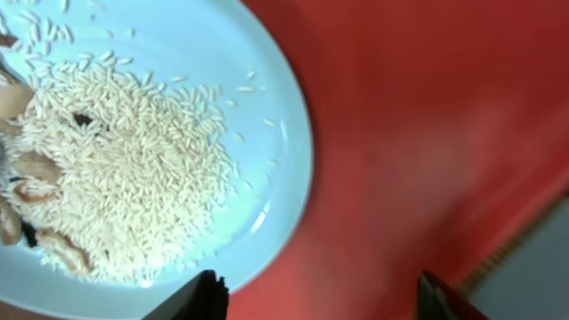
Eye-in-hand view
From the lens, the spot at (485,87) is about 7.6 in away.
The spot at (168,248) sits 8.3 in from the camera.
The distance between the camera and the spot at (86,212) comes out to 7.8 in.
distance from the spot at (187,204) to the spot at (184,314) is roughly 5.2 in
